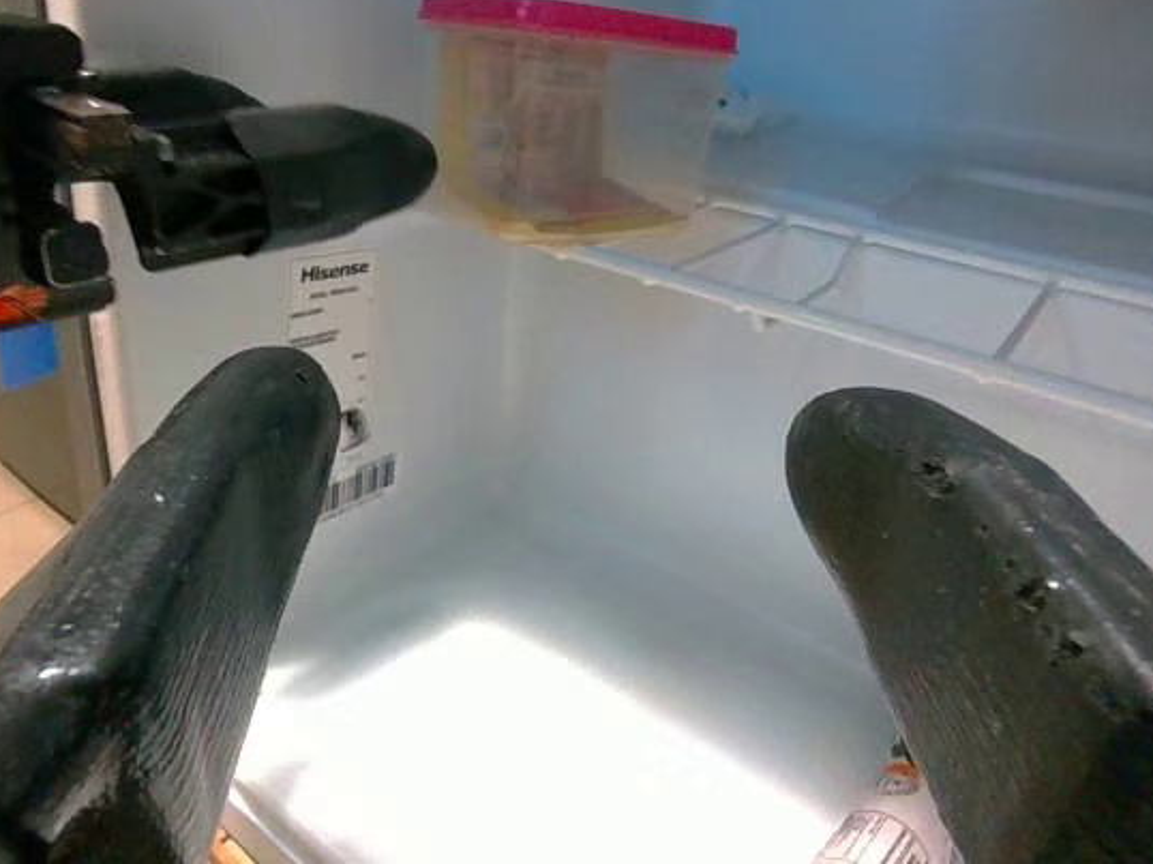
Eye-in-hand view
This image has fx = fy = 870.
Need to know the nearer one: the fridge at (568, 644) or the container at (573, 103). The container
